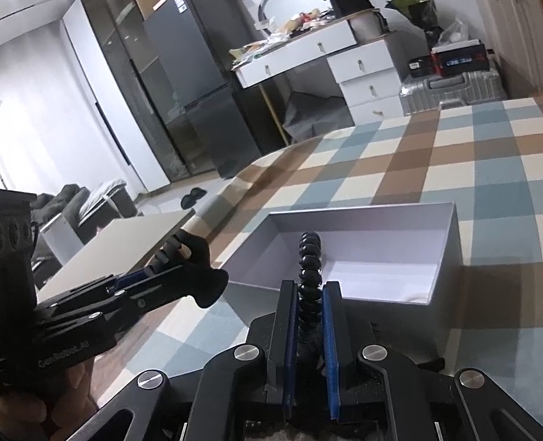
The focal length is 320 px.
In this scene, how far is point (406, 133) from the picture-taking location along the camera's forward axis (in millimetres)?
499

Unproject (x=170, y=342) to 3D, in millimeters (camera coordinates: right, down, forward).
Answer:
(-112, 133, 315)

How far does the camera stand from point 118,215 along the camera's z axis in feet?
5.607

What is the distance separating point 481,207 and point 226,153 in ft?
7.034

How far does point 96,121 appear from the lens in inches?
116.44

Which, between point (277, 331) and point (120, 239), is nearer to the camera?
point (277, 331)

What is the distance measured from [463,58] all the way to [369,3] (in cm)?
63.1

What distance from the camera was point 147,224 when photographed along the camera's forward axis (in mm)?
578

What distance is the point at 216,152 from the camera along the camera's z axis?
7.642 ft

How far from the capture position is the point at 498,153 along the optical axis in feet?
1.041

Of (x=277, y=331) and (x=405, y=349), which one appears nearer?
(x=277, y=331)

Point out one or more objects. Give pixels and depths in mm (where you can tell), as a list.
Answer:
- box [448,257]: 173 mm
- clip [200,263]: 198 mm
- coil tie [310,268]

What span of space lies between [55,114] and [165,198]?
1.570m

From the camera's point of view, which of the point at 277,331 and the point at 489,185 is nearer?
the point at 277,331

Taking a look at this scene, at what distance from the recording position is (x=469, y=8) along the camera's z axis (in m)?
1.209

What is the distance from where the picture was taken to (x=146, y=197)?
338.5 centimetres

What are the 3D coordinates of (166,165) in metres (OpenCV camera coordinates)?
(-1.021, -0.516, 2.909)

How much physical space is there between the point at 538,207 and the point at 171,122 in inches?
105.49
